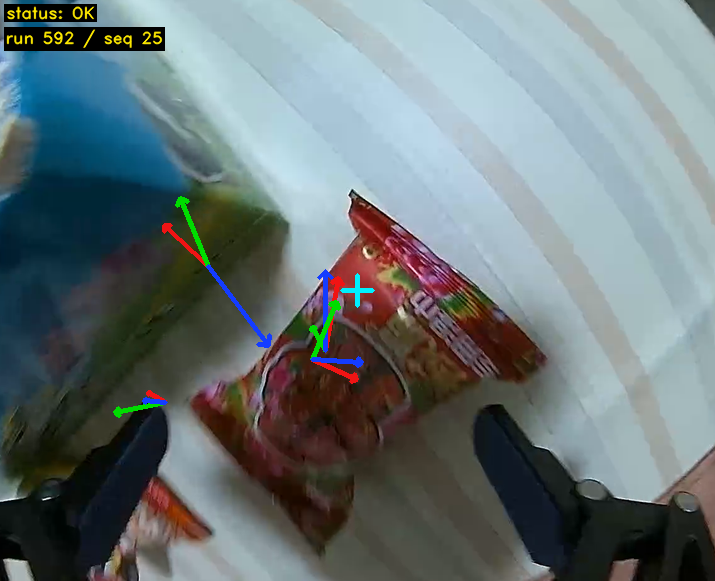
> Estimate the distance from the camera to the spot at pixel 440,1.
~13.1cm
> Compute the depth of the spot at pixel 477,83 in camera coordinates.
~13.6cm
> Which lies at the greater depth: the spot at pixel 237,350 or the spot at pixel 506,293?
The spot at pixel 237,350
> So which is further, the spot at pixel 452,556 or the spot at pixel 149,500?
The spot at pixel 149,500
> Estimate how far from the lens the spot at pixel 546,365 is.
~14.3cm
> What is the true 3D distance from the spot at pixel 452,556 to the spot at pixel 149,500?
~18.2cm
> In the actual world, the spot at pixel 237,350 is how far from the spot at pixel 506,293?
~11.8cm
